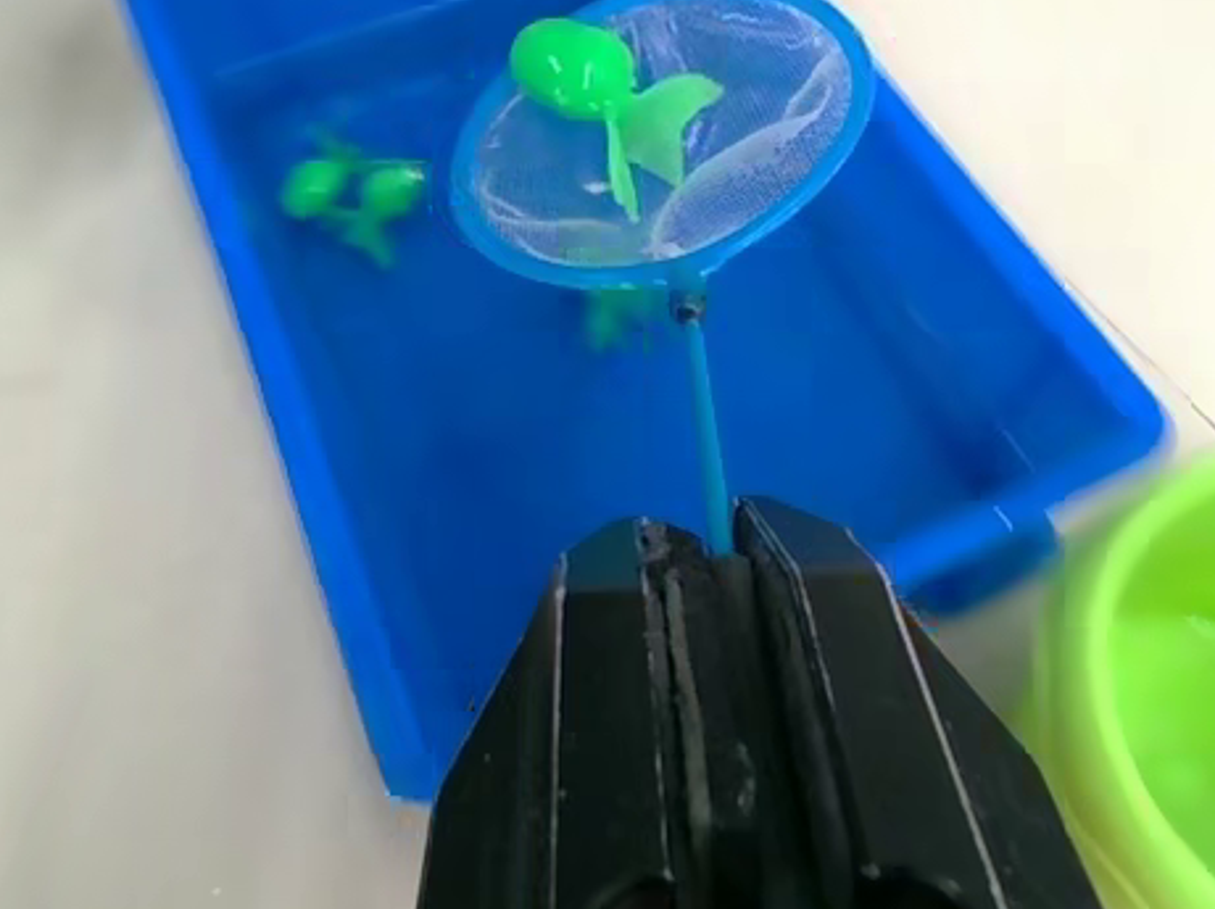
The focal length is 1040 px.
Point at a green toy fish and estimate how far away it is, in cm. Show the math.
Location: (570, 64)
Edges: (564, 19), (684, 163)
Size in pixels = sqrt((684 - 564)^2 + (163 - 19)^2) = 187 px
Actual size ≈ 3.6 cm
Distance = focal length * actual size / size in pixels = 1040 * 3.6 / 187 = 20.0 cm
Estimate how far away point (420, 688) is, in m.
0.231
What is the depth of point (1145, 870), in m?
0.175
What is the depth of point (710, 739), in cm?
6.4
